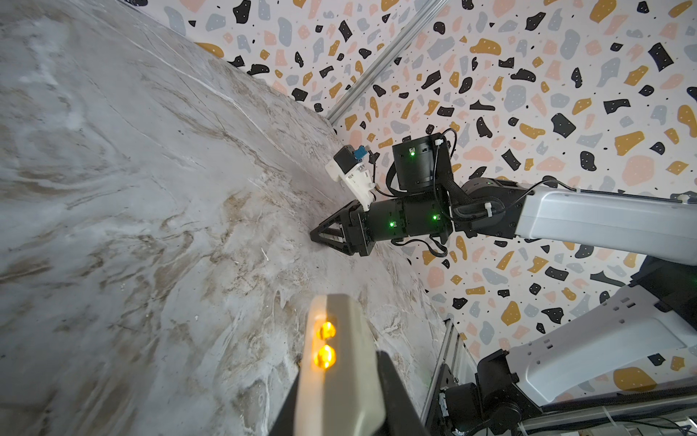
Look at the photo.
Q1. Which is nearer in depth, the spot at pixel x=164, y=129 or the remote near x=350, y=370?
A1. remote near x=350, y=370

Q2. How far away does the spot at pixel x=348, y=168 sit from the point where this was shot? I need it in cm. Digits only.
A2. 35.1

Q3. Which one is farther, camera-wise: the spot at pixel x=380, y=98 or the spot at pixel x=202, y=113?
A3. spot at pixel x=380, y=98

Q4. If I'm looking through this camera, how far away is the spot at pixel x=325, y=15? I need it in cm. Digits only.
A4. 56.3

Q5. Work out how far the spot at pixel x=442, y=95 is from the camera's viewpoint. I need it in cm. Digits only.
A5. 70.8

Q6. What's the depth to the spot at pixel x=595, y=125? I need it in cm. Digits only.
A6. 57.4

